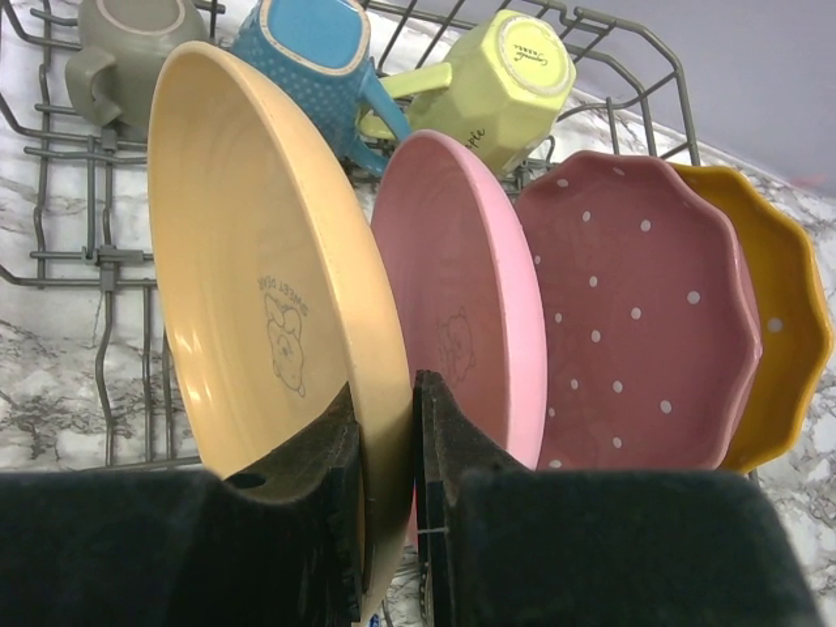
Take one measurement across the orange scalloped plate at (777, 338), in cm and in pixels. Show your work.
Physical size ≈ 13.8 cm
Edge pixels: (740, 174), (786, 452)
Apparent size = √((786 - 740)² + (452 - 174)²) = 282 px
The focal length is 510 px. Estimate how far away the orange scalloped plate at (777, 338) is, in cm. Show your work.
Distance = focal length × physical size / apparent size = 510 × 13.8 / 282 = 25.0 cm
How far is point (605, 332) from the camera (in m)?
0.287
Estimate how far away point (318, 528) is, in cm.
6.1
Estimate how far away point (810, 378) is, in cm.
23.0
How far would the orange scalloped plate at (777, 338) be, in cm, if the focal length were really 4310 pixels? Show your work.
Distance = focal length × physical size / apparent size = 4310 × 13.8 / 282 = 210.9 cm
